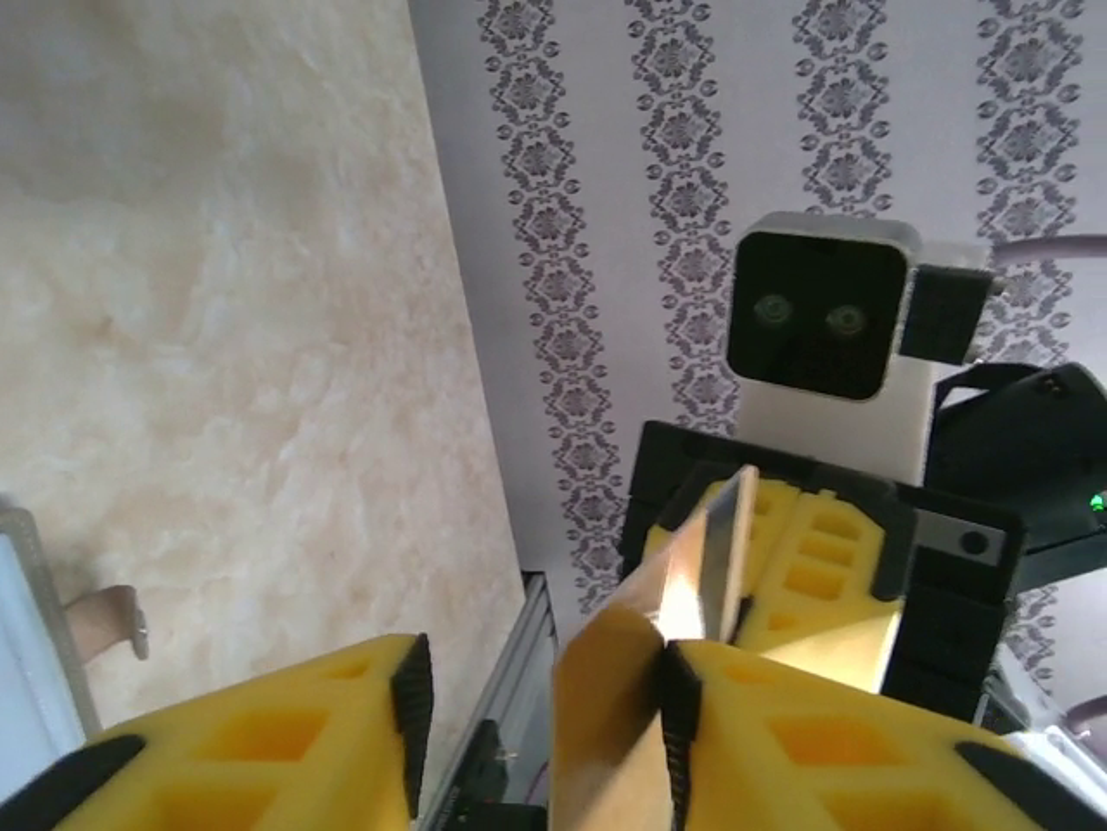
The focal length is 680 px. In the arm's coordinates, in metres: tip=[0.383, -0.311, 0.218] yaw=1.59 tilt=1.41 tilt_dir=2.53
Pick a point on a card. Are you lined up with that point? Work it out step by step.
Card: pixel (632, 691)
Going straight down, the gripper lands at: (547, 669)
Gap right in the image: about -0.001 m
Gap up in the image: about -0.003 m
Image right, in the arm's axes = (cos(yaw), sin(yaw)) = (cos(1.59), sin(1.59)) = (-0.019, 1.000)
Image up, in the arm's axes = (-sin(yaw), cos(yaw)) = (-1.000, -0.019)
Move = gap right * image right + gap up * image up = -0.001 * (-0.019, 1.000) + (-0.003) * (-1.000, -0.019) = (0.003, -0.001) m
Goal = tip + move = (0.383, -0.311) + (0.003, -0.001) = (0.386, -0.312) m
Length of the move = sqrt(0.003^2 + (-0.001)^2) = 0.003 m
Lined up (within 0.02 m)? 0.003 < 0.02, so yes
